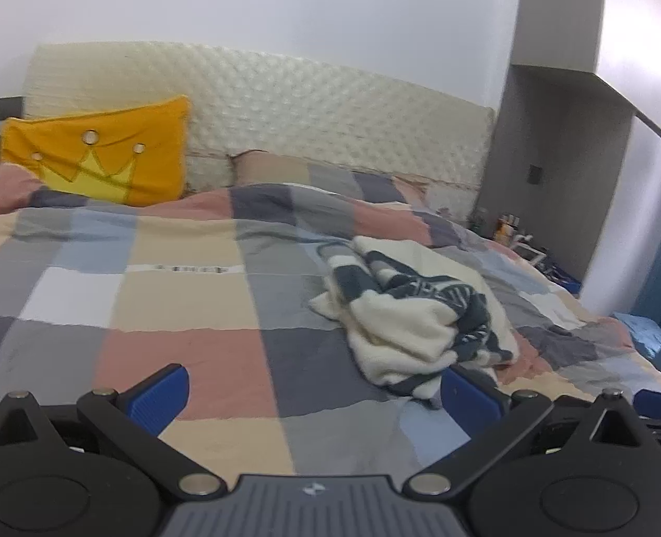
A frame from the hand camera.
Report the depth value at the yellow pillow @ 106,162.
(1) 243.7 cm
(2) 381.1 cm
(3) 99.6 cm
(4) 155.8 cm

(3) 99.6 cm

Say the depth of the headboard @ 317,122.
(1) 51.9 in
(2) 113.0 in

(1) 51.9 in

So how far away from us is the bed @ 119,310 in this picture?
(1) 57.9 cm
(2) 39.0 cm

(1) 57.9 cm

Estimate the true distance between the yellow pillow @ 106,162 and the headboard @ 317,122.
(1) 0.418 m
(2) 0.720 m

(2) 0.720 m

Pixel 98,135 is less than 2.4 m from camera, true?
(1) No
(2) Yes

(2) Yes

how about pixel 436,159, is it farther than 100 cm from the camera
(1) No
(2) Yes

(2) Yes

